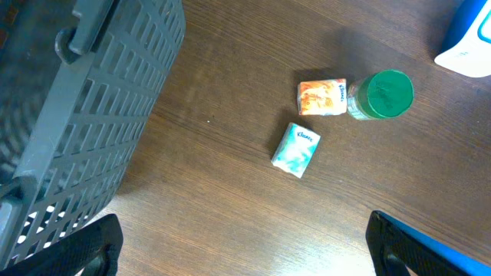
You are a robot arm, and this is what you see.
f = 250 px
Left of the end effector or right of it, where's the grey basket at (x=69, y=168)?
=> Left
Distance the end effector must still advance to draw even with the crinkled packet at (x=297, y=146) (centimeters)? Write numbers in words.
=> Twenty-seven centimetres
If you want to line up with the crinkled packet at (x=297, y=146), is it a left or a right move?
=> Right
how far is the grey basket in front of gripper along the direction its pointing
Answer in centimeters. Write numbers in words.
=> Eleven centimetres
